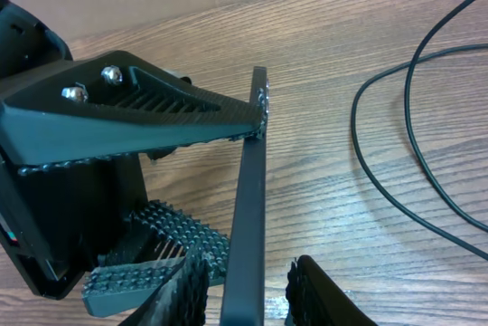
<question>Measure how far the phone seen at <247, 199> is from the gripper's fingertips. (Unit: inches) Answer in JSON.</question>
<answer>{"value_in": 1.0}</answer>
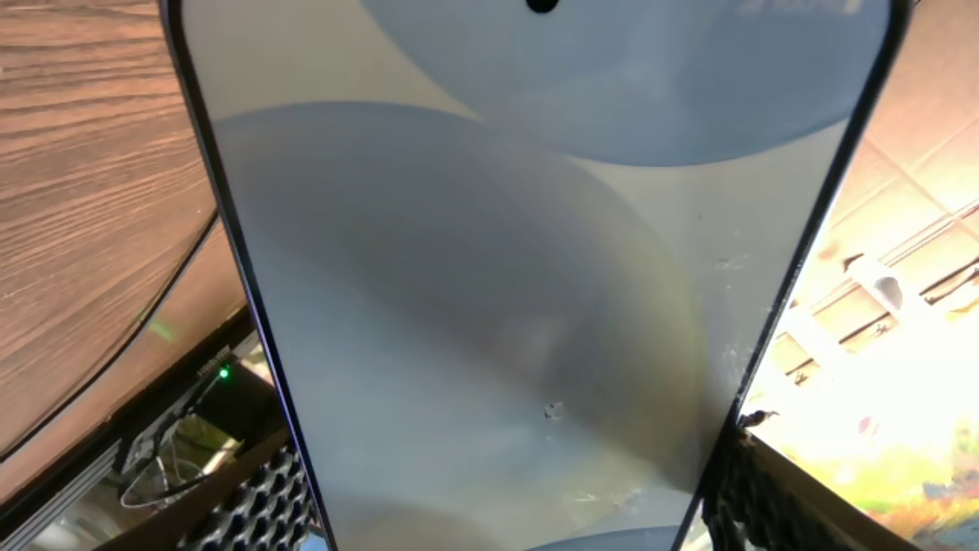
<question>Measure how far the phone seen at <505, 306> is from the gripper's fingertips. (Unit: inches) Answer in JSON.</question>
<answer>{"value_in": 1.5}</answer>
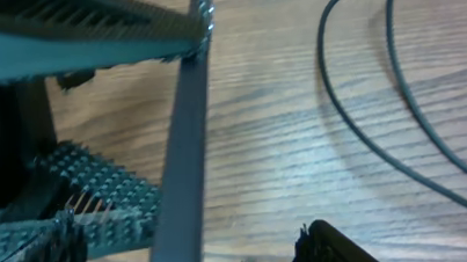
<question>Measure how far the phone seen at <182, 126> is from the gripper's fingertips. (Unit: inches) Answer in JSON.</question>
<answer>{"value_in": 1.3}</answer>
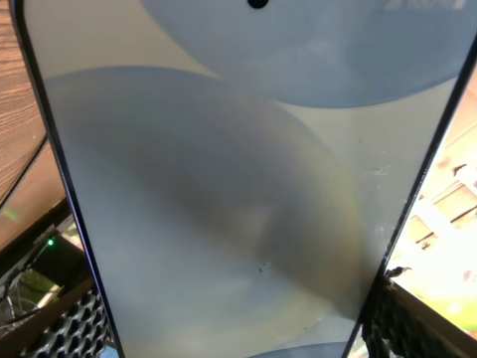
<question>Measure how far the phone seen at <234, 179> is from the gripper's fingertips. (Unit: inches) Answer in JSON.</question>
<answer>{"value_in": 1.7}</answer>
